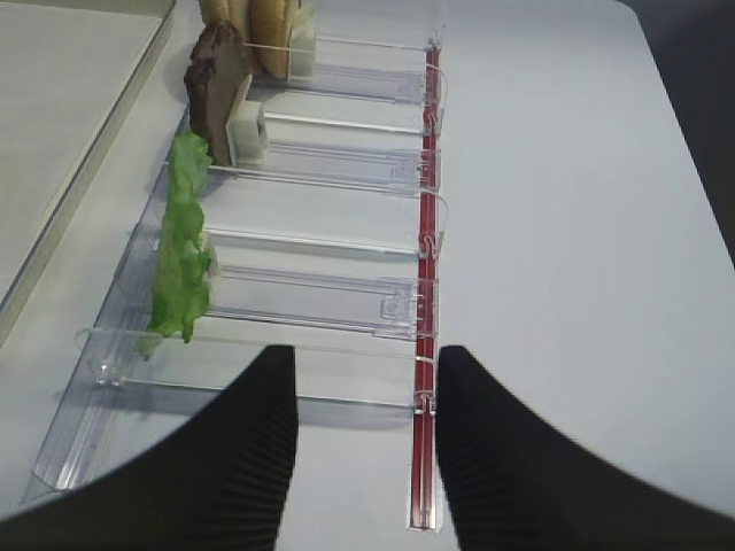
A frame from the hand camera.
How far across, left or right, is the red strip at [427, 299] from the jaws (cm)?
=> I'd say 3.7cm right.
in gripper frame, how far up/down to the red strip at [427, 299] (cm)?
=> It's 8.1cm down in the gripper's frame.
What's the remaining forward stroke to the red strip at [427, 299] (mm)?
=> The red strip at [427, 299] is 204mm ahead.
